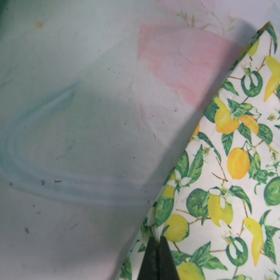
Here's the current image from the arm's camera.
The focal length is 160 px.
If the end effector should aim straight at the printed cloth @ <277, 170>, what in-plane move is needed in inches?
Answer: Move 4.1 in right and 0.4 in up to align with the printed cloth @ <277, 170>.
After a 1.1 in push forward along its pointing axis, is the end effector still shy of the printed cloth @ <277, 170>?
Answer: Yes
